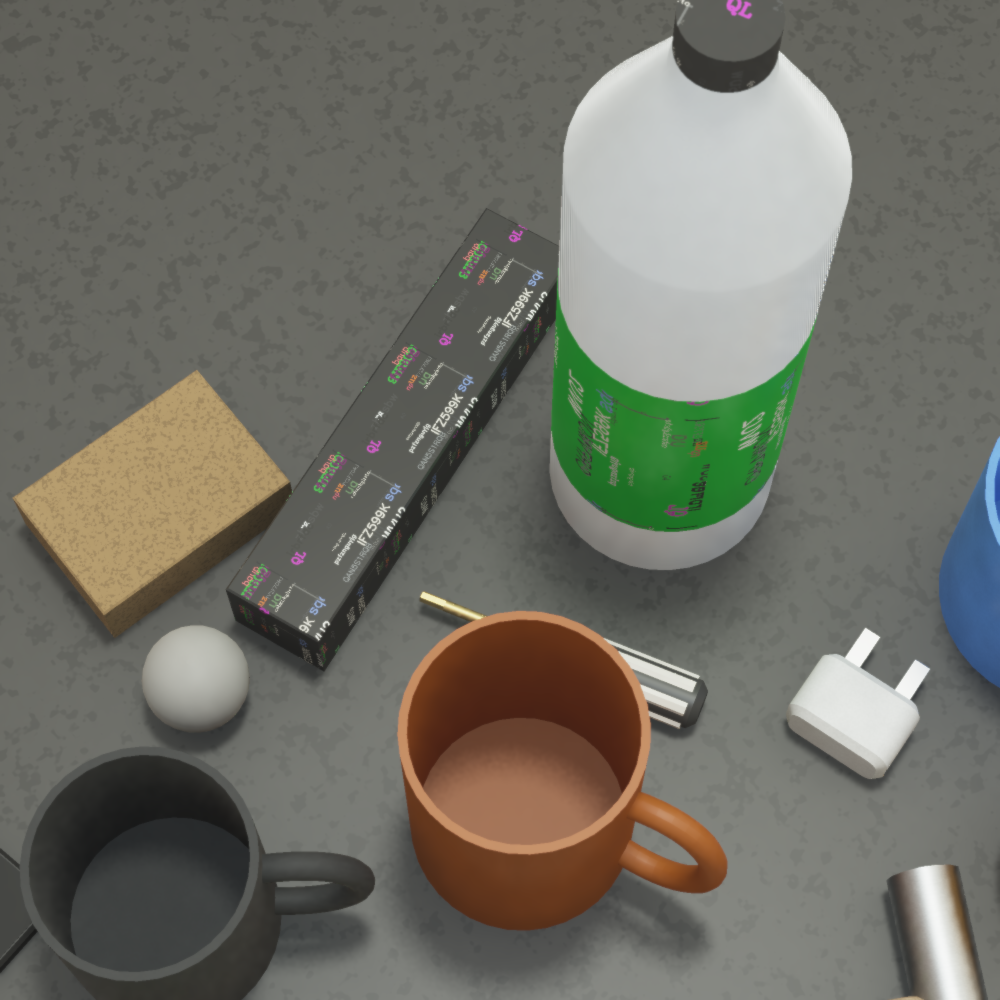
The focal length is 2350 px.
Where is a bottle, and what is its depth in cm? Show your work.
Location: (689, 283)
Edges: (558, 277), (823, 290)
Apparent size = √((823 - 558)² + (290 - 277)²) = 265 px
Real size ≈ 8.5 cm
Depth = focal length × real size / apparent size = 2350 × 8.5 / 265 = 75.4 cm
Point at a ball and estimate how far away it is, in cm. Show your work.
Location: (195, 679)
Edges: (147, 655), (243, 702)
Apparent size = √((243 - 147)² + (702 - 655)²) = 107 px
Real size ≈ 3.9 cm
Depth = focal length × real size / apparent size = 2350 × 3.9 / 107 = 85.7 cm
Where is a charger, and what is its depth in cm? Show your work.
Location: (856, 710)
Edges: (814, 669), (911, 732)
Apparent size = √((911 - 814)² + (732 - 669)²) = 116 px
Real size ≈ 4.2 cm
Depth = focal length × real size / apparent size = 2350 × 4.2 / 116 = 85.1 cm
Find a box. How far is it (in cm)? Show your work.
Location: (399, 442)
Edges: (269, 639), (538, 235)
Apparent size = √((538 - 269)² + (639 - 235)²) = 485 px
Real size ≈ 19.1 cm
Depth = focal length × real size / apparent size = 2350 × 19.1 / 485 = 92.5 cm
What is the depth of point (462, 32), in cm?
100.8
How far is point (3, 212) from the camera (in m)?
0.97
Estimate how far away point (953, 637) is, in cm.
90.0
